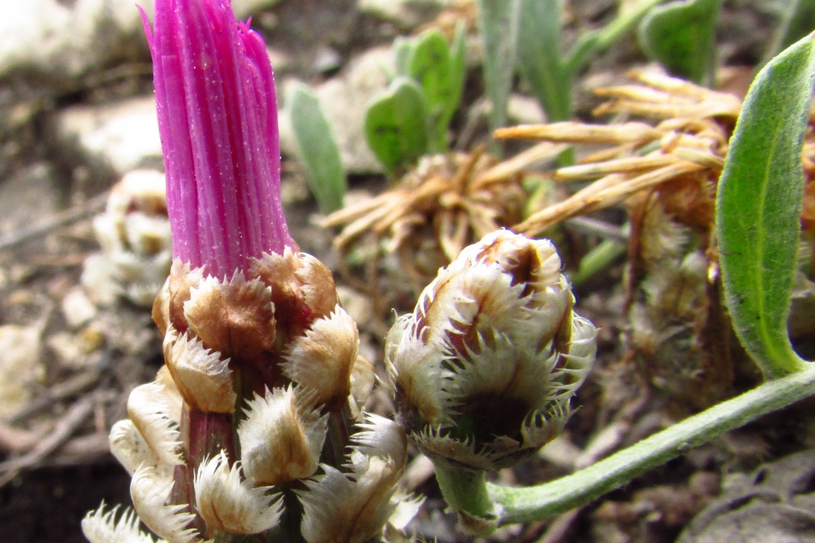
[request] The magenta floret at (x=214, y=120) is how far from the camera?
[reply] 4.8 cm
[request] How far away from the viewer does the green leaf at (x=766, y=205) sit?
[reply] 5.2 cm
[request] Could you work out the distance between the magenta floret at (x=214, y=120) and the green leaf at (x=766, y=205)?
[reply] 2.3 cm
